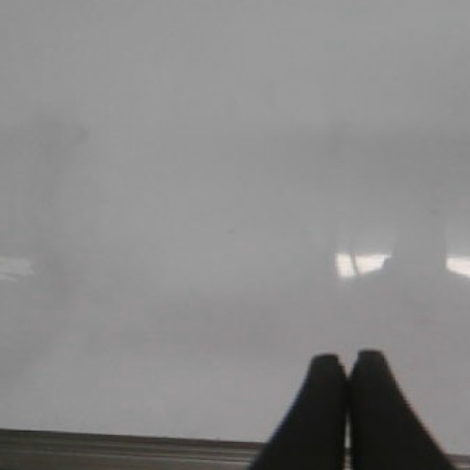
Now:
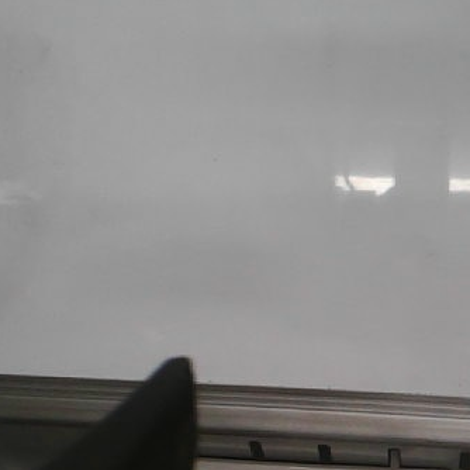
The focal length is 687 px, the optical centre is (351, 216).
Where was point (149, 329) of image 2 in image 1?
[165, 390]
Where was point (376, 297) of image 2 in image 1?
hidden
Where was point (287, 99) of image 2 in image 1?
[297, 178]
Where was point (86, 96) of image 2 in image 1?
[116, 174]
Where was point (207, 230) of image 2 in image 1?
[222, 296]
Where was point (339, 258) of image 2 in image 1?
[343, 323]
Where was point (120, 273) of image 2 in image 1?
[139, 336]
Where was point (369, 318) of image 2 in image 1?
hidden
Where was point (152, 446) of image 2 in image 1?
on the gripper
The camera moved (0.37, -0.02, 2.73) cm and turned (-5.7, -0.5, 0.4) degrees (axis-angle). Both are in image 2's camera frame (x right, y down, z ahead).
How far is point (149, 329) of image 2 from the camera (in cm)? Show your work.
Same point in image 1: (165, 390)
Lens distortion: small
With the camera's turn undone = (165, 390) rotated by (5.7, 0.5, -0.4) degrees = (176, 320)
Disparity in x = 176 - 149 = 27 px
Pixels from centre = 176 - 351 = -175 px
Depth = (focal length * move right - pixels from centre * move ahead) / disparity = (687 * 0.37 - (-175) * 2.73) / 27 = (254.19 - (-477.75)) / 27 = 731.94 / 27 = 27.1 cm
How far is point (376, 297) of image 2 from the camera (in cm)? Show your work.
Same point in image 1: hidden, so can't triangulate
Depth: about 26.8 cm
